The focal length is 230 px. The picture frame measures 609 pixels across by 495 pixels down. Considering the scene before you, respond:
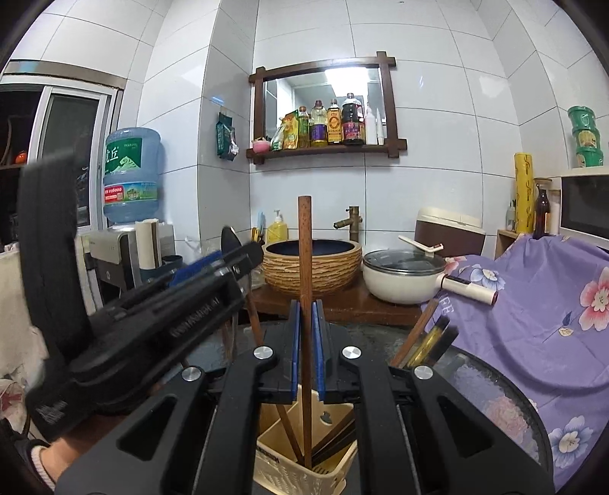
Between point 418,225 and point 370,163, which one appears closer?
point 418,225

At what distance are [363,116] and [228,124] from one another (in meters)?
0.60

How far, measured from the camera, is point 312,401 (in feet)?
0.57

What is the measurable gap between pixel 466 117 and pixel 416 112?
0.893 feet

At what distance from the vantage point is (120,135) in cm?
62.1

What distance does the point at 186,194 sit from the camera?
2.768 feet

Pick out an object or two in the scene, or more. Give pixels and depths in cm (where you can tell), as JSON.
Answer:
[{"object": "white pot", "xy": [404, 280], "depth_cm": 61.5}, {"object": "water dispenser", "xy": [131, 178]}, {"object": "brown wooden chopstick", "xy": [305, 266], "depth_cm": 12.9}, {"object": "round glass table", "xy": [495, 385]}, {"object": "purple flowered cloth", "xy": [552, 304]}]

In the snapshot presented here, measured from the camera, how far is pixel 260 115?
3.564ft

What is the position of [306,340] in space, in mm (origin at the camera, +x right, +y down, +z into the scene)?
(1, 51, 119)

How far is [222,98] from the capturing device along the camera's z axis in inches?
34.74

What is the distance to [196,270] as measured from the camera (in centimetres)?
16.5

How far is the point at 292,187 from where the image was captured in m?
1.13

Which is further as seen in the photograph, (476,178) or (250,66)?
(250,66)

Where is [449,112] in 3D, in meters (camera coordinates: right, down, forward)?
(0.703, -0.644, 0.835)

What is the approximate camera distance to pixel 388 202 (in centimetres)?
101.7

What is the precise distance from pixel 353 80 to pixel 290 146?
0.49m

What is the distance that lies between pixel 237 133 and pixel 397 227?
899 mm

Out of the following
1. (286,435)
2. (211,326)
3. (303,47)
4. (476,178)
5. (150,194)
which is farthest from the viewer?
(303,47)
